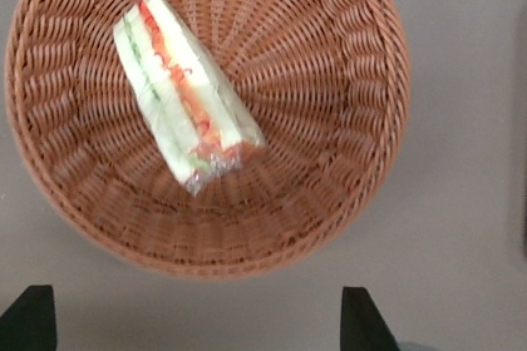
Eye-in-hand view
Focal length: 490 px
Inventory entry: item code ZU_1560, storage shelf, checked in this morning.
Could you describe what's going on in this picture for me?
A wrapped sandwich with white bread and red, pale and green filling lies in a round woven basket on a plain grey surface. The view is from above, and two dark gripper fingers poke in at the bottom edge. The top of the basket is cut off by the edge of the photo.
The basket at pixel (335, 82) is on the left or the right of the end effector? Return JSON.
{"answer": "right"}
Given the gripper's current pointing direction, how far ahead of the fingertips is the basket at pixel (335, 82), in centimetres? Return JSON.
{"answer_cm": 23.9}
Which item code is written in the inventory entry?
ZU_1560
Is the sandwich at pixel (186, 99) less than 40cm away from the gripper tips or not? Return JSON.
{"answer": true}
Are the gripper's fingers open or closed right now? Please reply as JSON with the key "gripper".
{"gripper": "open"}
